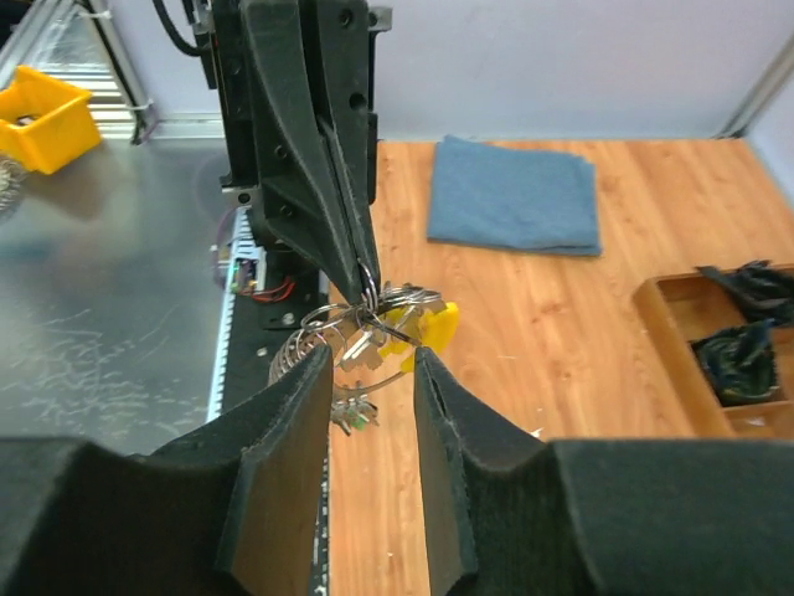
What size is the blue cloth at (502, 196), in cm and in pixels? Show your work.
True span ~ 23.7 cm
Opposite edges: (431, 187), (596, 209)
Apparent span = sqrt((596 - 431)**2 + (209 - 187)**2) = 166 px
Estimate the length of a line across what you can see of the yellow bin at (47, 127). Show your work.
True span ~ 13.7 cm
Opposite edges: (29, 170), (64, 82)
Apparent span = sqrt((64 - 29)**2 + (170 - 82)**2) = 95 px
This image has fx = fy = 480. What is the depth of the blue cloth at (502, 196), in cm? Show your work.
Distance = focal length * true span / apparent span = 480 * 23.7 / 166 = 68.5 cm
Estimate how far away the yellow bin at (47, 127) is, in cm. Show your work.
Distance = focal length * true span / apparent span = 480 * 13.7 / 95 = 69.2 cm
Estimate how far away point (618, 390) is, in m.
0.56
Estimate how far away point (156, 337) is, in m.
0.57
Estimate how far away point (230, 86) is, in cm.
20.5
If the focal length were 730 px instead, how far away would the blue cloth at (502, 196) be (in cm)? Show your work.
Distance = focal length * true span / apparent span = 730 * 23.7 / 166 = 104.2 cm
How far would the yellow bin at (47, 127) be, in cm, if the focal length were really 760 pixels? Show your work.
Distance = focal length * true span / apparent span = 760 * 13.7 / 95 = 109.6 cm
